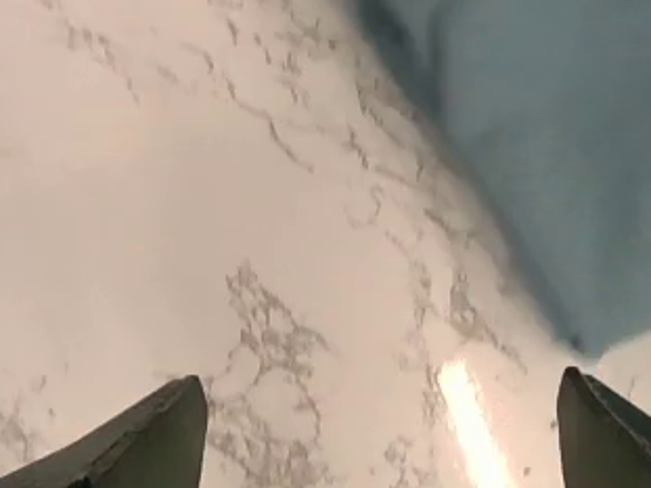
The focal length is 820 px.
The distance from the camera to the spot at <5, 101> is 0.322 m.
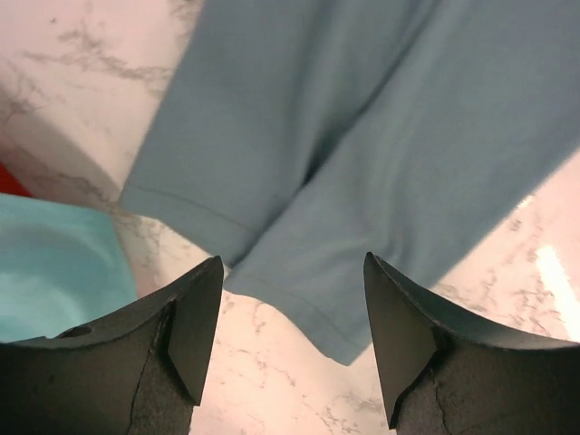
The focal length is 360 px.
The distance from the camera to the spot at <547, 145> is 0.223 m.
